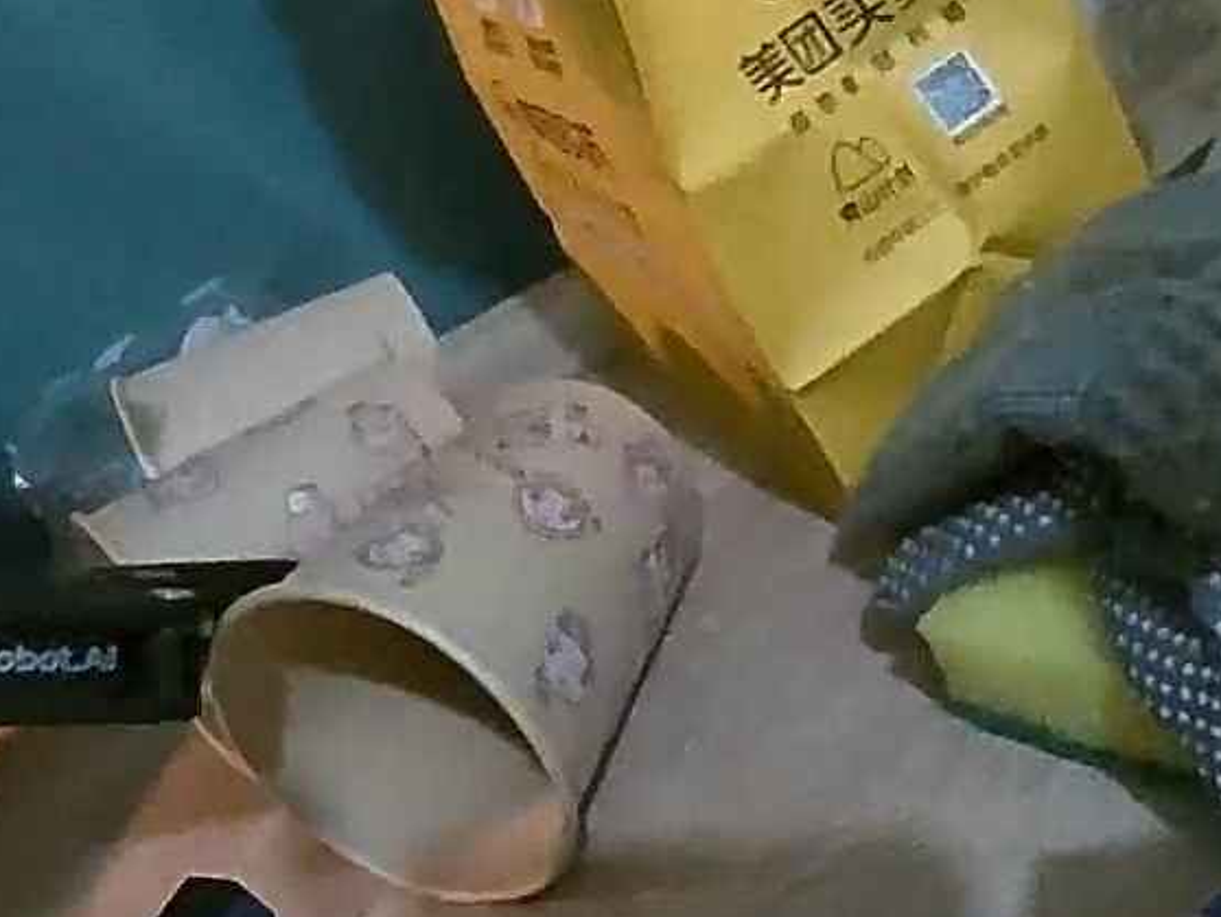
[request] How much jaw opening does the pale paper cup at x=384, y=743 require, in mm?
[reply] For the pale paper cup at x=384, y=743, the width is 59 mm.
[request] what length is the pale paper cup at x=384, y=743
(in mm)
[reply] From one end to the other, the pale paper cup at x=384, y=743 is roughly 100 mm.
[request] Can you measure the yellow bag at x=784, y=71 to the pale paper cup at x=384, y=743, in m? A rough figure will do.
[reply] The direct distance between the yellow bag at x=784, y=71 and the pale paper cup at x=384, y=743 works out to 0.15 m.
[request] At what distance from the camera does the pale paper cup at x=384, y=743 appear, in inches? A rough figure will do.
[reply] The pale paper cup at x=384, y=743 has a depth from the camera of 10 in.
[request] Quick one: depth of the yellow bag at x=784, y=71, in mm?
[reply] Seen from the camera, the yellow bag at x=784, y=71 lies at a depth of 228 mm.
